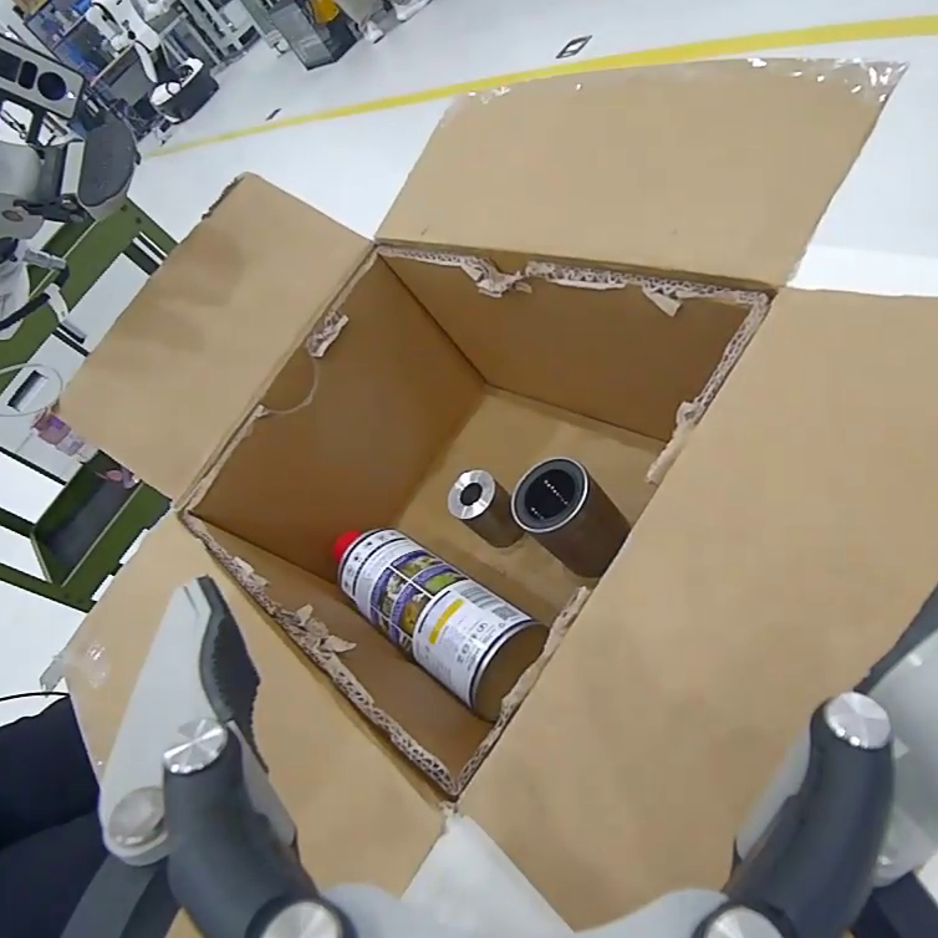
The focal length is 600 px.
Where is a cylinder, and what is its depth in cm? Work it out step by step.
Location: (475, 499)
Opposite edges: (454, 481), (522, 534)
Apparent size = √((522 - 454)² + (534 - 481)²) = 86 px
Physical size ≈ 6.1 cm
Depth = focal length · physical size / apparent size = 600 · 6.1 / 86 = 42.6 cm
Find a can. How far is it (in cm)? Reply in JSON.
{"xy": [443, 618], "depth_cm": 35.7}
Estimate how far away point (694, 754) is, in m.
0.166
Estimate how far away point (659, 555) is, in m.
0.203
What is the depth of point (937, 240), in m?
1.130
